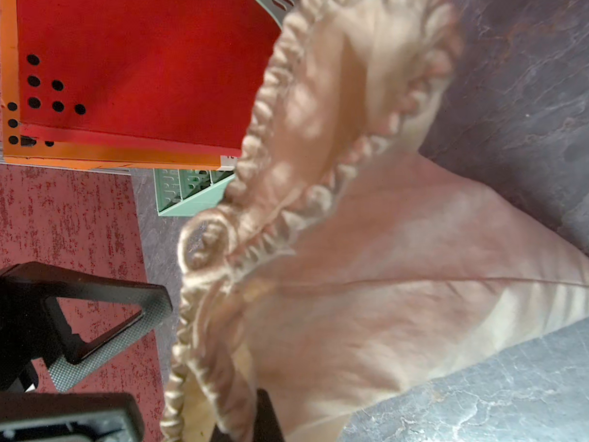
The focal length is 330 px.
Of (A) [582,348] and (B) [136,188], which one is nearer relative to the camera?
(A) [582,348]

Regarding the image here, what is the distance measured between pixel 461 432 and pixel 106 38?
0.448m

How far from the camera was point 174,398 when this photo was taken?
0.096 metres

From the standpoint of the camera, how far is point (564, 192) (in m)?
0.284

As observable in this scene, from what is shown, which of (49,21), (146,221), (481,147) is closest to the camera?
(49,21)

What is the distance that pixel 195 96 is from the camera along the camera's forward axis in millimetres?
297

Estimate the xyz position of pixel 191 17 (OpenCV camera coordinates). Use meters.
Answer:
(-0.101, -0.184, 0.305)

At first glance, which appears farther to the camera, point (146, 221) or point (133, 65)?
point (146, 221)

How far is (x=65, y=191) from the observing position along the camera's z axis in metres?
0.732

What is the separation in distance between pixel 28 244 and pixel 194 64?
2.043 feet

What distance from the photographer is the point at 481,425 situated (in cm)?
31.7

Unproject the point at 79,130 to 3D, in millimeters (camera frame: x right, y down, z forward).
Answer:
(-164, -65, 227)

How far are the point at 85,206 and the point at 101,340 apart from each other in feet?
2.433

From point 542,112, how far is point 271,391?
290 millimetres

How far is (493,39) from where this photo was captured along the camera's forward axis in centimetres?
31.2

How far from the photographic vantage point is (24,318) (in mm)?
144

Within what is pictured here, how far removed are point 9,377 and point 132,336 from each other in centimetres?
6.3

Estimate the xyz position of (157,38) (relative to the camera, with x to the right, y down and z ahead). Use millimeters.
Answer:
(-124, -152, 277)

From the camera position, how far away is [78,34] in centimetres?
23.2

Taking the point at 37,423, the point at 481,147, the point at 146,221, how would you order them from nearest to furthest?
the point at 37,423
the point at 481,147
the point at 146,221

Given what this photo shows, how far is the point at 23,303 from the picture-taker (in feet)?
0.465

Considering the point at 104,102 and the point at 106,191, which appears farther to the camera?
the point at 106,191

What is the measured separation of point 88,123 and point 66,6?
0.284ft
